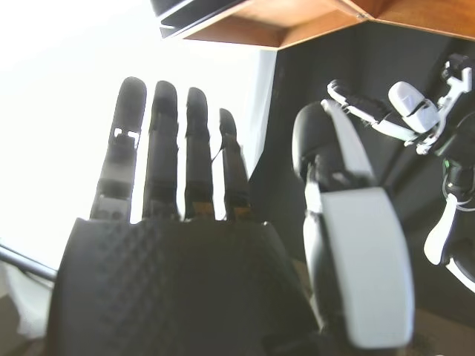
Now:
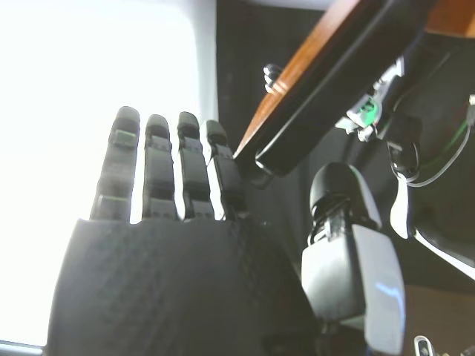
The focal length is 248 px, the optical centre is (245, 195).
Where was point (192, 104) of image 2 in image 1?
[250, 102]
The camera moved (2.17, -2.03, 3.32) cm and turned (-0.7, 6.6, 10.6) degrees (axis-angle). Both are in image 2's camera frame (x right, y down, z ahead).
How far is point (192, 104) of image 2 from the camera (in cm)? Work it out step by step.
In image 1: (250, 102)
Lens distortion: small
Without the rotation = (250, 102) rotated by (0.7, -6.6, -10.6) degrees = (204, 101)
Shift in x = 204 - 192 = 12 px
Pixels from centre = 204 - 245 = -41 px
Depth = (focal length * move right - pixels from centre * move ahead) / shift = (248 * 2.17 - (-41) * 3.32) / 12 = (538.16 - (-136.12)) / 12 = 674.28 / 12 = 56.2 cm
